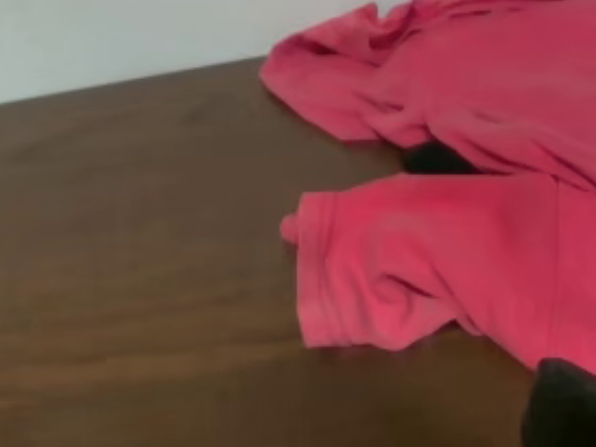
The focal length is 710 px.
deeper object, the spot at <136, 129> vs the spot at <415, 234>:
spot at <136, 129>
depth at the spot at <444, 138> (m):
0.42
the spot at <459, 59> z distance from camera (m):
0.51
